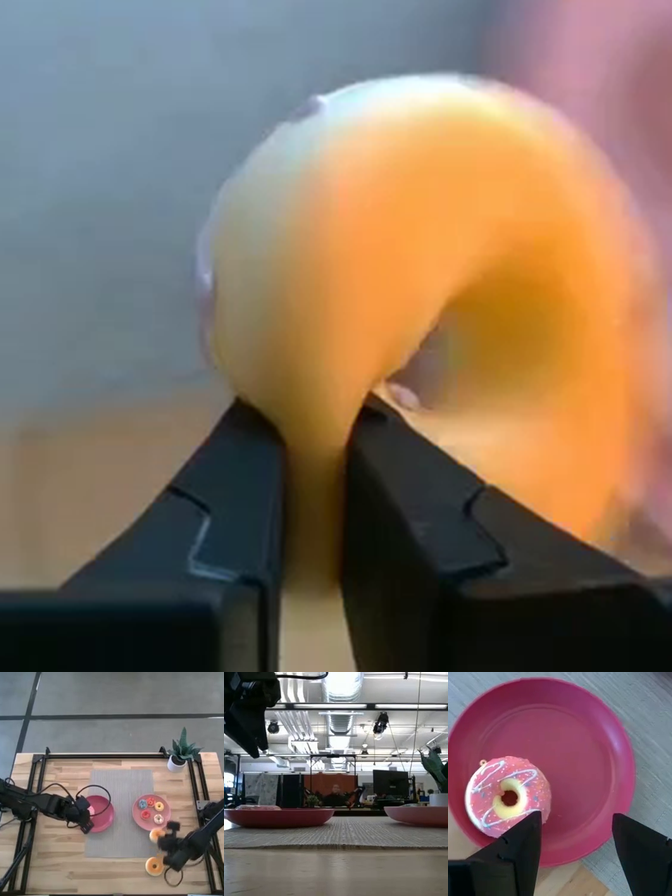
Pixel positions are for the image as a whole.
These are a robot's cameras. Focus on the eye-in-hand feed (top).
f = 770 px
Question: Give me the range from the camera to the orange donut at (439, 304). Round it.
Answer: 11 cm

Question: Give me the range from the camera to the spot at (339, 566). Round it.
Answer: 9 cm

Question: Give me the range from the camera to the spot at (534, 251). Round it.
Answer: 11 cm

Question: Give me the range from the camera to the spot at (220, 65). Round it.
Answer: 16 cm

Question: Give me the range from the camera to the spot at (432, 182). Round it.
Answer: 10 cm

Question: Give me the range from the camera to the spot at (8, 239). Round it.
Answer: 14 cm

